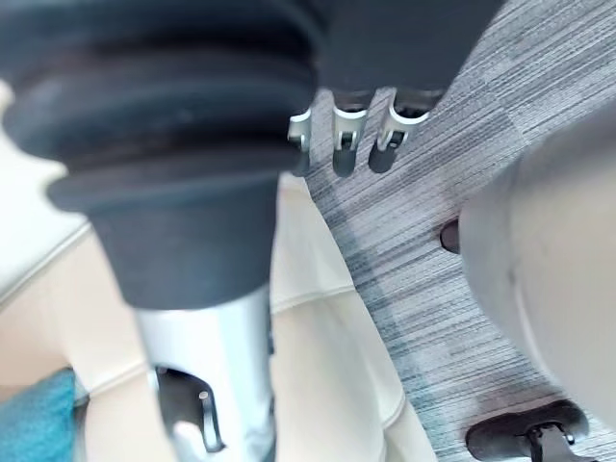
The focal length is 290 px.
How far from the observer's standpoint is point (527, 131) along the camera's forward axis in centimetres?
48.5

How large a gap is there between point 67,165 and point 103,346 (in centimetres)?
35.4

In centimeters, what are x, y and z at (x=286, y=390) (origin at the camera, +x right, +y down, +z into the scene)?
(-1.2, 13.5, 26.2)

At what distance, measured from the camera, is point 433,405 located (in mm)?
535

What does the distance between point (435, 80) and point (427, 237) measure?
511 millimetres

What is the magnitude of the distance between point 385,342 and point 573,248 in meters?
0.46

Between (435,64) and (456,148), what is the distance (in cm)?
53.9

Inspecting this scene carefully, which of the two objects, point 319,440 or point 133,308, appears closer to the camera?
point 133,308

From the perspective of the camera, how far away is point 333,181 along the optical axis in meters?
0.63

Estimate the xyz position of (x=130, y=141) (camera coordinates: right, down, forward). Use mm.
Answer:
(-28, -17, 49)

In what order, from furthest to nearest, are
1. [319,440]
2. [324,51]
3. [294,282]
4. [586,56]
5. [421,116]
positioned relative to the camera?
[586,56] → [294,282] → [319,440] → [421,116] → [324,51]

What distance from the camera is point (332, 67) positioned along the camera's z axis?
2.63 inches

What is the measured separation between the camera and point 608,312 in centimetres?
13.1

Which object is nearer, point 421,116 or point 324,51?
point 324,51

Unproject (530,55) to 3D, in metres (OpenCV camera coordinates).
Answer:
(0.397, -0.320, 0.487)

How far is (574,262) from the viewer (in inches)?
5.88

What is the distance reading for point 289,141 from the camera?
6.2cm

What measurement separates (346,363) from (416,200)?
0.37 metres

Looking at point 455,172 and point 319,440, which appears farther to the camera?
point 455,172

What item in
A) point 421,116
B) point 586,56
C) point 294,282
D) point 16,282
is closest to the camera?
point 421,116

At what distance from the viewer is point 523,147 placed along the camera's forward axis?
0.49 meters

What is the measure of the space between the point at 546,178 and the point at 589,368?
10.7 centimetres

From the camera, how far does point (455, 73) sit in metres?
0.08
